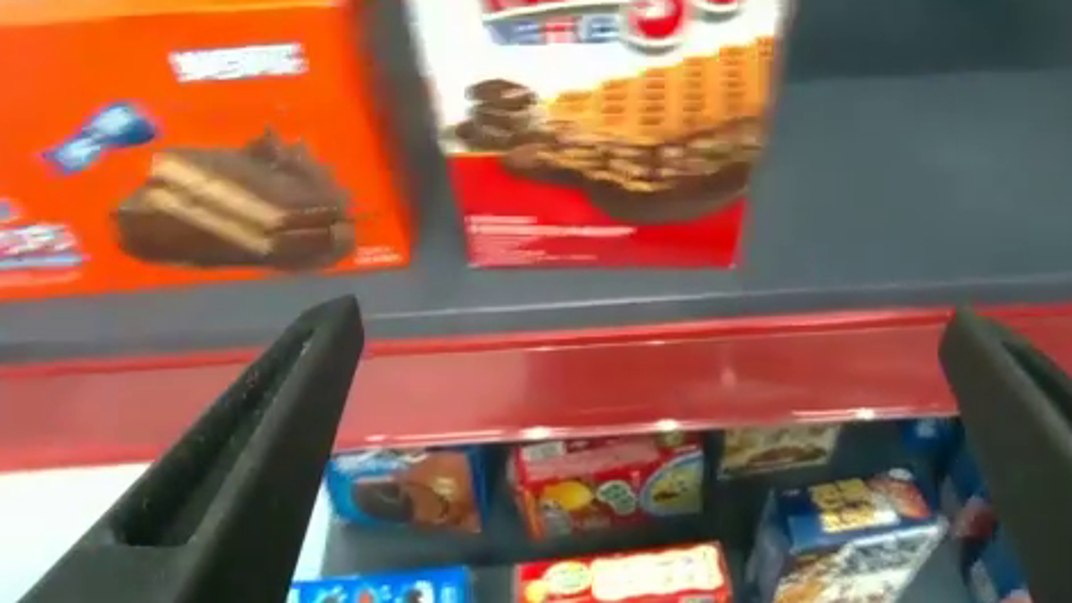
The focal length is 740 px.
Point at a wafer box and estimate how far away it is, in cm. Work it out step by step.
Location: (599, 53)
Edges: (435, 109), (770, 109)
Apparent size = 770 - 435 = 335 px
Actual size ≈ 9.9 cm
Depth = focal length × actual size / apparent size = 740 × 9.9 / 335 = 21.9 cm
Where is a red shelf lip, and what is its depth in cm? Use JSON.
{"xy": [836, 365], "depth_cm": 26.7}
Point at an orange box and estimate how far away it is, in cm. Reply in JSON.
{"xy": [124, 133], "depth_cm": 22.4}
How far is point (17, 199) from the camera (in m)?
0.24
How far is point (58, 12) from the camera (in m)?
0.20
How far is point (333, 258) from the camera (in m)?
0.27
